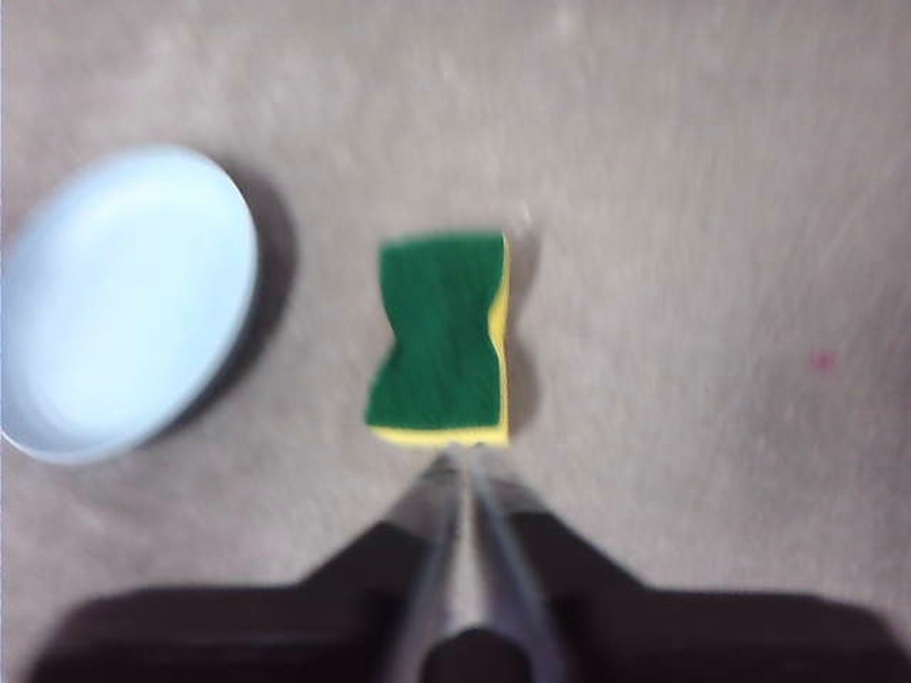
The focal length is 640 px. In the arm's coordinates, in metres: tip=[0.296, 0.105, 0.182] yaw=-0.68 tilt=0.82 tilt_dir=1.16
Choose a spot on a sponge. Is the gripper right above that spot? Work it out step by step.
Sponge: at (437, 394)
Spot straight below the gripper: (569, 549)
Error right in the image ≈ -0.052 m
Error up in the image ≈ 0.065 m
Image right, in the arm's axes = (cos(yaw), sin(yaw)) = (cos(-0.68), sin(-0.68)) = (0.778, -0.629)
Image up, in the arm's axes = (-sin(yaw), cos(yaw)) = (0.629, 0.778)
Move = error right × image right + error up × image up = -0.052 × (0.778, -0.629) + 0.065 × (0.629, 0.778) = (0.000, 0.083) m
Target = tip + move = (0.296, 0.105) + (0.000, 0.083) = (0.296, 0.188) m
Distance to move = √(0.000² + 0.083²) = 0.083 m
Lined up (within 0.02 m)? 0.083 ≥ 0.02, so no
